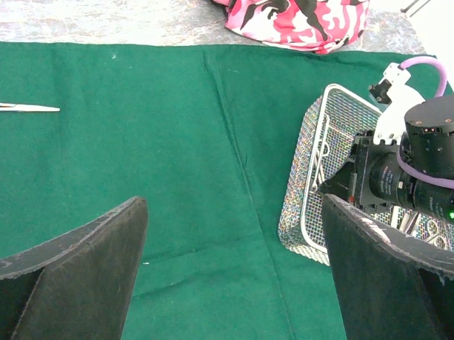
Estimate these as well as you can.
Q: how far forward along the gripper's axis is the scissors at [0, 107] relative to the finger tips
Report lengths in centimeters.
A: It's 18.8 centimeters.
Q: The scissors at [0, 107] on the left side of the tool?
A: Yes.
